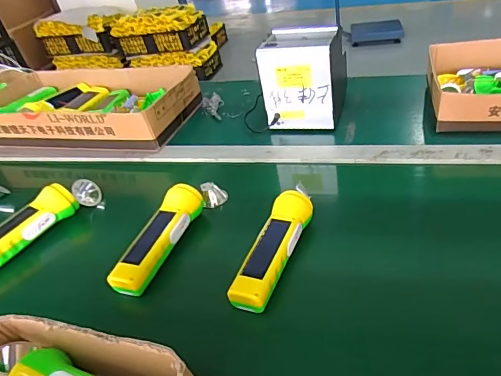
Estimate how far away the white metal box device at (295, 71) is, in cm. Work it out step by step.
Endpoints: (301, 26), (301, 129)
Actual size ≈ 18.6 cm
Size in pixels = 129 - 26 = 103 px
Focal length ≈ 400 px
Depth = focal length × actual size / size in pixels = 400 × 18.6 / 103 = 72.2 cm
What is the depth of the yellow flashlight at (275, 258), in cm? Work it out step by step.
Endpoints: (301, 189), (239, 309)
Actual size ≈ 16.5 cm
Size in pixels = √((301 - 239)² + (309 - 189)²) = 135 px
Depth = focal length × actual size / size in pixels = 400 × 16.5 / 135 = 48.9 cm
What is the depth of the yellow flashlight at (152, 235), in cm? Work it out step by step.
Endpoints: (194, 187), (119, 293)
Actual size ≈ 17.2 cm
Size in pixels = √((194 - 119)² + (293 - 187)²) = 130 px
Depth = focal length × actual size / size in pixels = 400 × 17.2 / 130 = 52.9 cm
